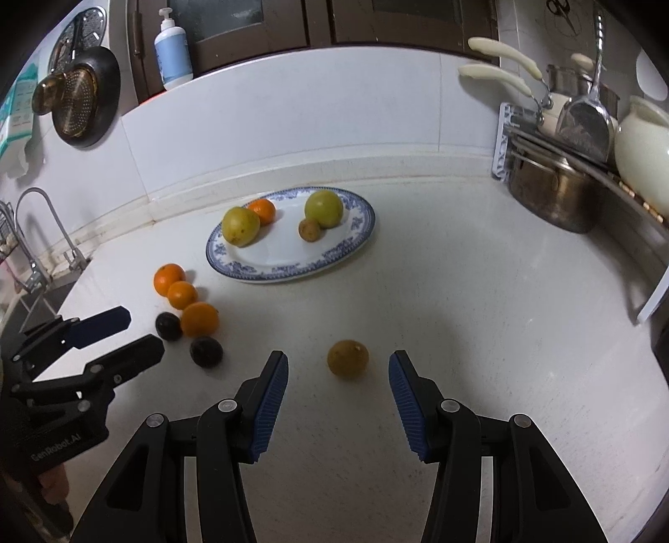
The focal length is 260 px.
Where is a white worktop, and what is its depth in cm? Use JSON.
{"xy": [460, 334], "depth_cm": 19.1}
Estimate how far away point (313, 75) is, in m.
0.301
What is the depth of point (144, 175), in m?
0.363
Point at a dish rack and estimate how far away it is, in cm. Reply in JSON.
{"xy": [508, 142], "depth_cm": 34.4}
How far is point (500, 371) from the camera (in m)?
0.161
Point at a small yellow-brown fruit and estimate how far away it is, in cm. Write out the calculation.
Location: (348, 358)
Endpoints: (328, 353), (367, 365)
Span in pixels = √((367 − 328)² + (365 − 353)²) = 41 px
Actual span ≈ 2.7 cm
Depth = focal length × actual span / span in pixels = 260 × 2.7 / 41 = 17.1 cm
